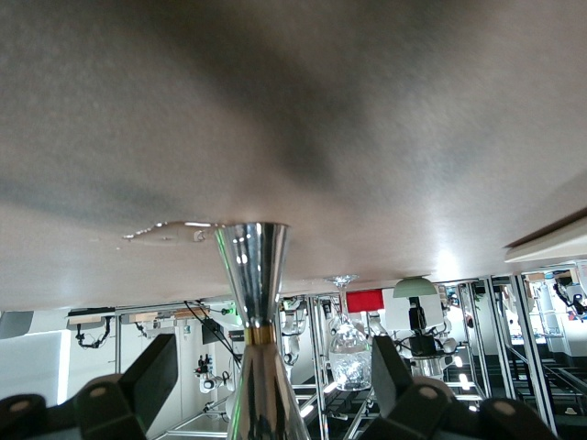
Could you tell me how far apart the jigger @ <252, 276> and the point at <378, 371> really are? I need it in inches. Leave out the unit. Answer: 2.9
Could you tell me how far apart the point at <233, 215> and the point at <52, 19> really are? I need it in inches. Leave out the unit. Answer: 4.3
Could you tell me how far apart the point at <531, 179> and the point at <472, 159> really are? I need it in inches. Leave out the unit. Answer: 1.8
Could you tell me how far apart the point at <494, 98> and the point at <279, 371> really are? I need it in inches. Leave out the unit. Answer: 5.6
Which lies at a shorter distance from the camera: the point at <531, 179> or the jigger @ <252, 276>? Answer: point at <531, 179>
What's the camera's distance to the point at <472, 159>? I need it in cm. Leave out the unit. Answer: 11.3
